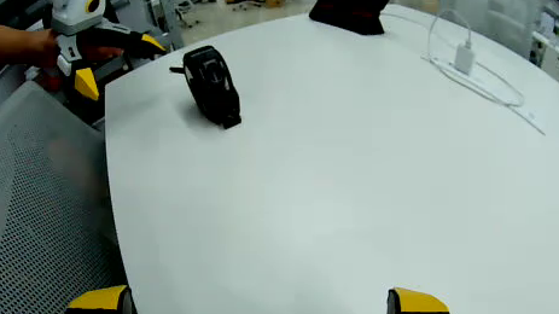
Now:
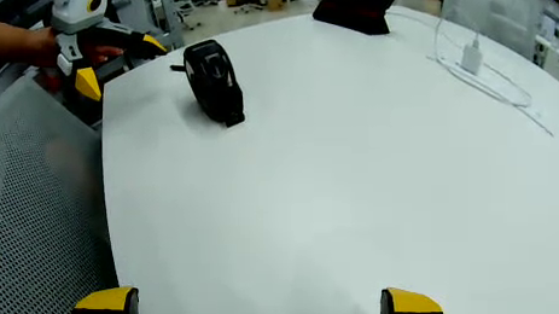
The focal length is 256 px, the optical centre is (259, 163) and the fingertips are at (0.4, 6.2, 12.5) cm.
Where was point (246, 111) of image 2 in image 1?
[242, 114]
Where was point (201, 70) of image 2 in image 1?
[199, 75]
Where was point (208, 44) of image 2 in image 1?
[206, 50]
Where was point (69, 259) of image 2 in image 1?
[77, 255]
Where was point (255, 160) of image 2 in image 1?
[251, 159]
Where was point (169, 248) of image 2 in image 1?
[172, 244]
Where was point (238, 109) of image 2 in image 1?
[235, 112]
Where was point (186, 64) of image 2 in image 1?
[185, 69]
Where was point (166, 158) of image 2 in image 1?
[167, 159]
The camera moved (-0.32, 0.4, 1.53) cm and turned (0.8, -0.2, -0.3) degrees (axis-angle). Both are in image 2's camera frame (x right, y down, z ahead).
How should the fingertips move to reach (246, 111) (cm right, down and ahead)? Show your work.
In image 1: (242, 114)
Lens distortion: small
Without the rotation = (242, 114) rotated by (-0.8, 0.2, 0.3) degrees = (243, 118)
Parallax in y = 118 − 111 = 7 px, too small to triangulate
Depth by eye ≈ 28.9 cm
Right of the camera ≈ -1.6 cm
Down from the camera ≈ -6.0 cm
Offset = (right, down, depth) − fingertips = (-1.6, -6.0, 28.9) − (0.4, 6.2, 12.5) = (-2.0, -12.2, 16.4) cm
Would closing now pinch that exact spot? no
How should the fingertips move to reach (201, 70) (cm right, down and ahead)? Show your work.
In image 1: (199, 75)
Lens distortion: small
Without the rotation = (199, 75) rotated by (-0.8, 0.2, 0.3) degrees = (201, 79)
Parallax in y = 79 − 70 = 9 px, too small to triangulate
Depth by eye ≈ 26.8 cm
Right of the camera ≈ -6.6 cm
Down from the camera ≈ -10.5 cm
Offset = (right, down, depth) − fingertips = (-6.6, -10.5, 26.8) − (0.4, 6.2, 12.5) = (-7.0, -16.7, 14.3) cm
Would closing now pinch that exact spot? no
